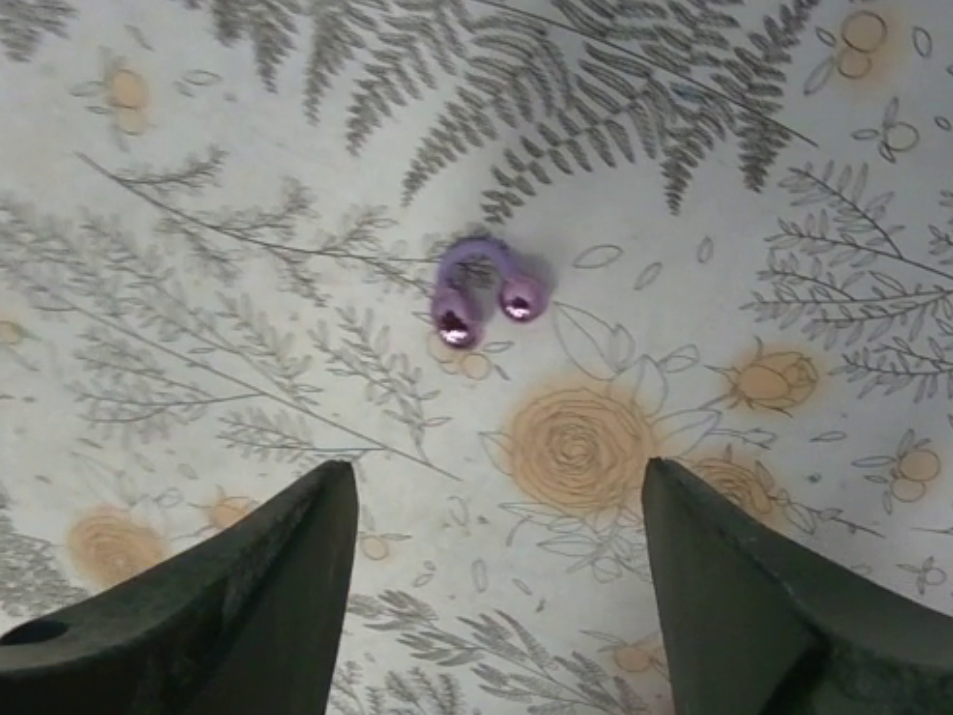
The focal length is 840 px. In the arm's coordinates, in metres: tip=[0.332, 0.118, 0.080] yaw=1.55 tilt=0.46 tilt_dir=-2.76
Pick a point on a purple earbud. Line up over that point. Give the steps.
Purple earbud: at (526, 296)
Where the gripper would land: (559, 315)
Error right in the image ≈ -0.007 m
Error up in the image ≈ 0.007 m
Image right, in the arm's axes = (cos(yaw), sin(yaw)) = (cos(1.55), sin(1.55)) = (0.021, 1.000)
Image up, in the arm's axes = (-sin(yaw), cos(yaw)) = (-1.000, 0.021)
Move = error right × image right + error up × image up = -0.007 × (0.021, 1.000) + 0.007 × (-1.000, 0.021) = (-0.007, -0.007) m
New position = tip + move = (0.332, 0.118) + (-0.007, -0.007) = (0.325, 0.111) m
Distance to move = √((-0.007)² + (-0.007)²) = 0.010 m
Lined up before the move (within 0.02 m)? 0.010 < 0.02, so yes
